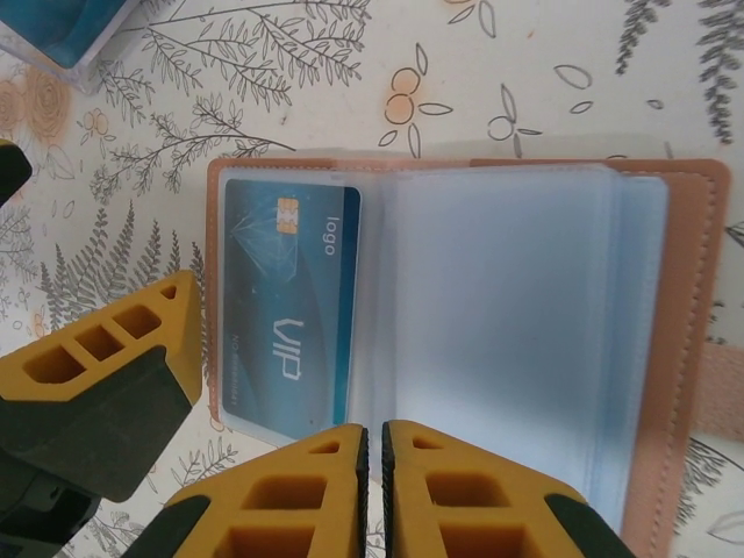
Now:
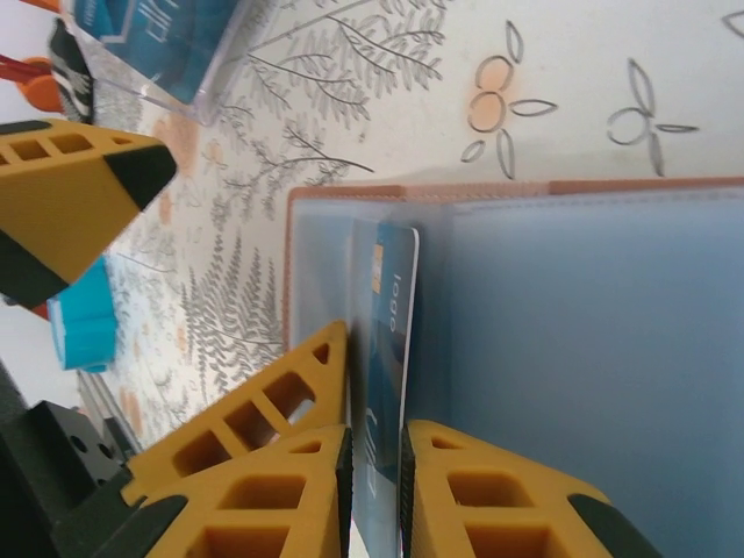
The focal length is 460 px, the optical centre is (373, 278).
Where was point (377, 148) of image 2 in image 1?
[299, 130]
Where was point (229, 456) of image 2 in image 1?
moved
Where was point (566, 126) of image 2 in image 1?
[460, 124]
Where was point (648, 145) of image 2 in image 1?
[513, 142]
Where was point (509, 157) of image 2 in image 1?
[417, 144]
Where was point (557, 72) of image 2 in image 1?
[453, 86]
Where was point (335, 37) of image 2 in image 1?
[256, 29]
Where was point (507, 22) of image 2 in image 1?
[416, 44]
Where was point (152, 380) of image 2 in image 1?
out of view
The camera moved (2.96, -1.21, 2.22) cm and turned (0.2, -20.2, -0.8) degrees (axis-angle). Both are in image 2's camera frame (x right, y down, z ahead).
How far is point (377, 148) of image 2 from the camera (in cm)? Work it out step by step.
Same point in image 1: (299, 130)
Lens distortion: small
Without the rotation = (299, 130) rotated by (-0.2, 20.2, 0.8) degrees = (465, 131)
Parallax in x = 465 - 377 = 88 px
Pixels from centre = 465 - 373 = 92 px
Depth = (focal length * move right - pixels from centre * move ahead) / parallax = (460 * 2.96 - 92 * 2.22) / 88 = (1361.6 - 204.24) / 88 = 1157.36 / 88 = 13.2 cm
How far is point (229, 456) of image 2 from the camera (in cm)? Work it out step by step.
Same point in image 1: it moved, so can't triangulate
Estimated depth ≈ 9.7 cm
